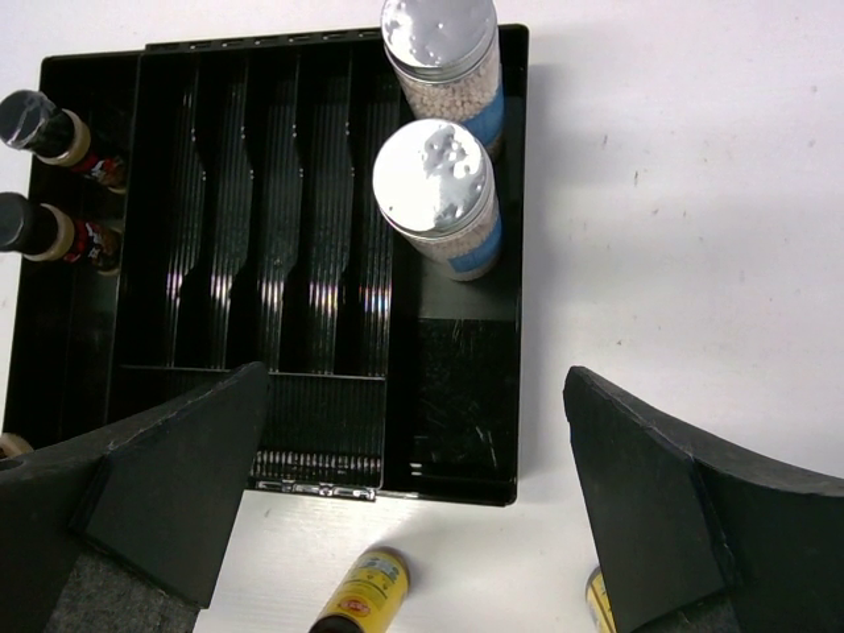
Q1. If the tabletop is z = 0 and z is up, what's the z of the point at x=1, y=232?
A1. Approx. 106 millimeters.

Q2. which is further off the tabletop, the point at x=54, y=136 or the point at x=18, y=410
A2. The point at x=54, y=136.

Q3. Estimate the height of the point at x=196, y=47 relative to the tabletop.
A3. Approx. 48 millimeters.

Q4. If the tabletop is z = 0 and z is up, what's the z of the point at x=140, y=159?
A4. Approx. 45 millimeters.

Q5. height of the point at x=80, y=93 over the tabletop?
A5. Approx. 27 millimeters.

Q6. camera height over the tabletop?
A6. Approx. 390 millimeters.

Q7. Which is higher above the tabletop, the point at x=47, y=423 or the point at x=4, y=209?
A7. The point at x=4, y=209.

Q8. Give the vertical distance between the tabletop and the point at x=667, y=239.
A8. Approx. 0 millimeters.

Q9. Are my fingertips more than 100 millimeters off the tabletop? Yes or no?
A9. Yes.

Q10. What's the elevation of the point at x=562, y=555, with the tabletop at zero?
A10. Approx. 0 millimeters.

